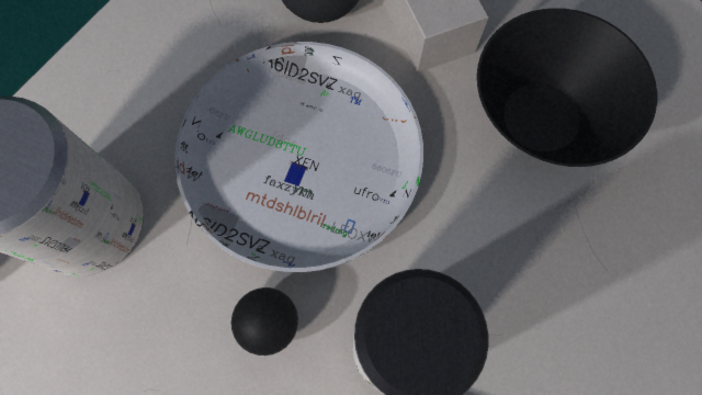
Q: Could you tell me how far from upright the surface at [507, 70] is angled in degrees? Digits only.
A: 31
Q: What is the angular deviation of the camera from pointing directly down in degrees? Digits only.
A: 18
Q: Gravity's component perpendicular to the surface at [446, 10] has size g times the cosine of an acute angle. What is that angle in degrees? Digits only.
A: 0
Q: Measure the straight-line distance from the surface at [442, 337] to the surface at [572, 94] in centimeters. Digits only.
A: 24.7
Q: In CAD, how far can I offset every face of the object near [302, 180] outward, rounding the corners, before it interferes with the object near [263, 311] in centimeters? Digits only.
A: 1.1
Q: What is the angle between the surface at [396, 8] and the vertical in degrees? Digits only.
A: 0
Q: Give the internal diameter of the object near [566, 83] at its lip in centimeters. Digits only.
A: 10.8
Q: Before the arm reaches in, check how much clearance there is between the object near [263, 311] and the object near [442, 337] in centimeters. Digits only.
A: 3.4
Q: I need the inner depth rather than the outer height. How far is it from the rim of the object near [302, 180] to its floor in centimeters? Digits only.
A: 1.7
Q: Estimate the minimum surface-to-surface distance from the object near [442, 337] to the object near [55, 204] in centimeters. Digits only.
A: 15.5
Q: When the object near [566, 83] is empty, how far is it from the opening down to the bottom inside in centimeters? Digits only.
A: 4.6
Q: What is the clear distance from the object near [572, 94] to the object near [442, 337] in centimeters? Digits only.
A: 10.8
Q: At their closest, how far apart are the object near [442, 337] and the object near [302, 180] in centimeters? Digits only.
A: 3.3
